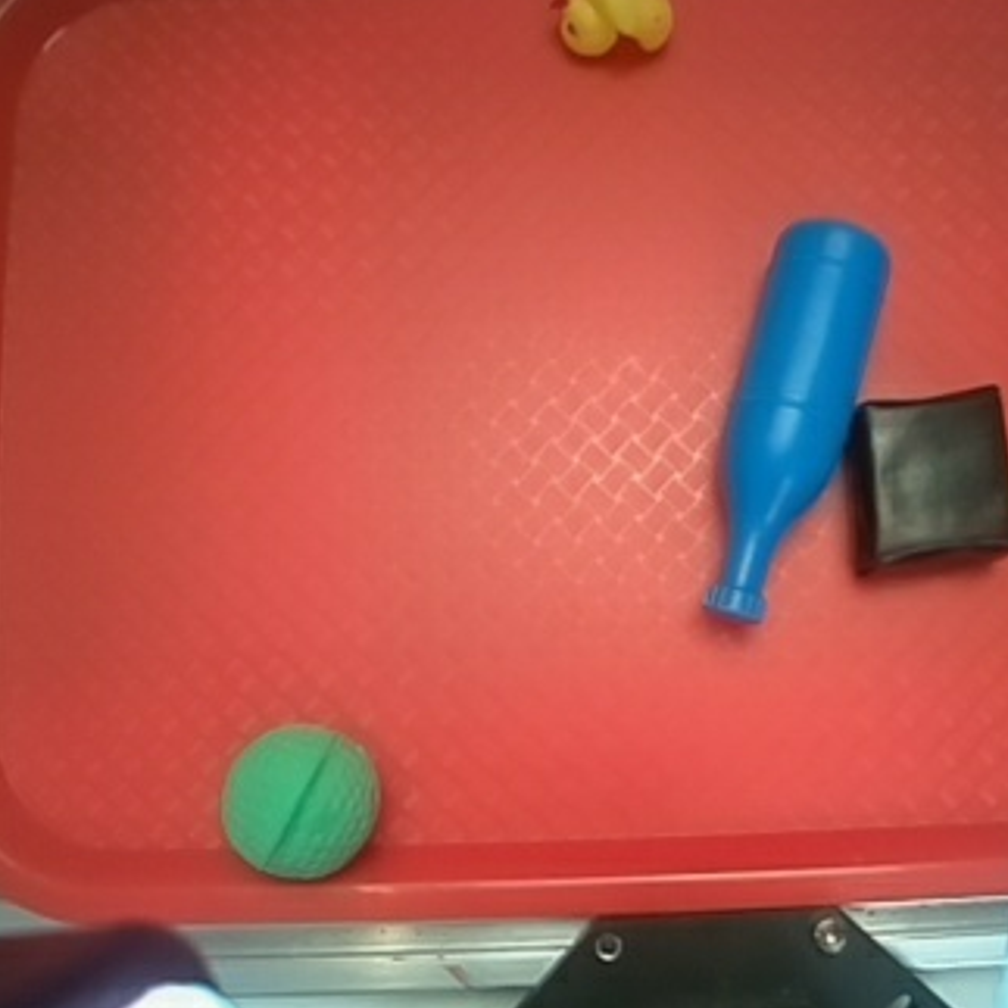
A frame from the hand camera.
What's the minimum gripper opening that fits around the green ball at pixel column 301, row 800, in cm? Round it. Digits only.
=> 4
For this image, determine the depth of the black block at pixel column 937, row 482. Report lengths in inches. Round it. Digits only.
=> 11
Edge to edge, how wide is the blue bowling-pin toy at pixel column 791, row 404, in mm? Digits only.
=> 33
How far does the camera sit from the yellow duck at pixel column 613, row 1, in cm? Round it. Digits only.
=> 30
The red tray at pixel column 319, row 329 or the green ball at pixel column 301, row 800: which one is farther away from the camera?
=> red tray
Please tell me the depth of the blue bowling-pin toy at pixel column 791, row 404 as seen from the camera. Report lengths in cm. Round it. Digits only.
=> 28
